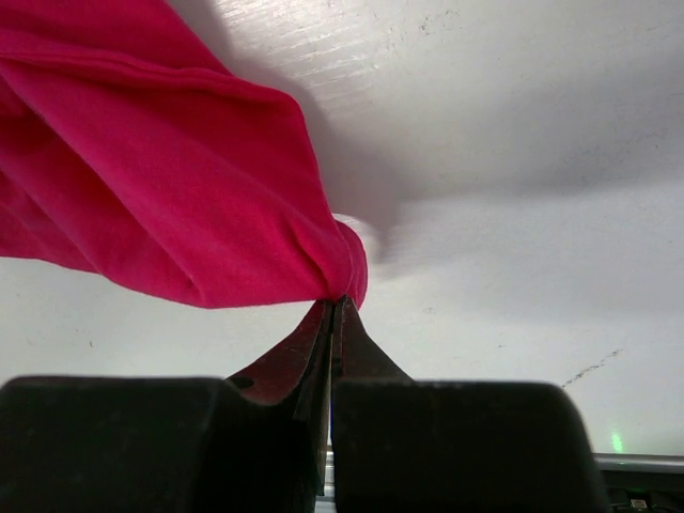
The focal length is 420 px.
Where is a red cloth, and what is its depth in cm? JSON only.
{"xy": [160, 173], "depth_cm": 16.4}
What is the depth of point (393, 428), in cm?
3.2
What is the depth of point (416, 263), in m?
0.204
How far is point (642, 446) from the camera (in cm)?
23.8
